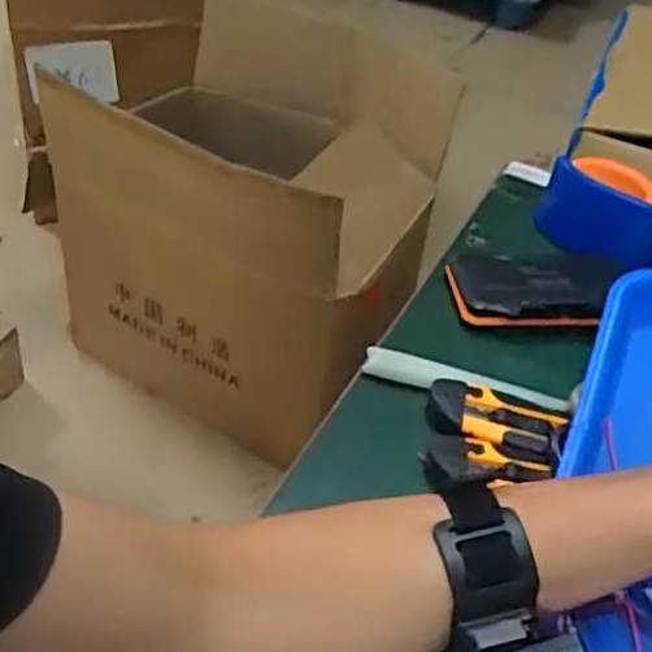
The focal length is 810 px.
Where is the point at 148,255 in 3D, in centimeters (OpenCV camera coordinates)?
(-26.0, -10.4, 117.0)

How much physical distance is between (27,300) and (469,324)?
1273 mm

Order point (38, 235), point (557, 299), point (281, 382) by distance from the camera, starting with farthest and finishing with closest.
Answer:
point (38, 235)
point (281, 382)
point (557, 299)

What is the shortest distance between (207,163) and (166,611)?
2.430 feet

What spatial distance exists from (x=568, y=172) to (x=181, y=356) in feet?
2.684

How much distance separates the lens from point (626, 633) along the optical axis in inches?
15.61

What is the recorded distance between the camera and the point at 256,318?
1.122m

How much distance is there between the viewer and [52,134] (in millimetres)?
1168

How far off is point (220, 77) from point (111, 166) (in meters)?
0.372

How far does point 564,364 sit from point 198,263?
2.253 ft

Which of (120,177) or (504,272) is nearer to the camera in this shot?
(504,272)

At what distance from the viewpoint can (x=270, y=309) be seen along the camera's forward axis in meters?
1.096

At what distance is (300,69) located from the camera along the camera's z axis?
1276mm

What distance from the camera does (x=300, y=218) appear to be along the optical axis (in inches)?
37.36

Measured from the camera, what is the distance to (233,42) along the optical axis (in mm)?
1316

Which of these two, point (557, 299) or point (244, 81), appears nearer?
point (557, 299)

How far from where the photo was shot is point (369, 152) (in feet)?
4.278

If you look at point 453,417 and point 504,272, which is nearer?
point 453,417

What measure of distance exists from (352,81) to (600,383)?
882 mm

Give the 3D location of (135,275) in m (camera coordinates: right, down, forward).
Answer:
(-0.293, -0.077, 1.225)

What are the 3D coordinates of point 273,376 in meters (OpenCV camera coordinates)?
(-0.078, 0.074, 1.197)

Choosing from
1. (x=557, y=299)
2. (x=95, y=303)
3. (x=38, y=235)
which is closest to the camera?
(x=557, y=299)

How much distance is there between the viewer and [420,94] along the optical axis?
1187 millimetres
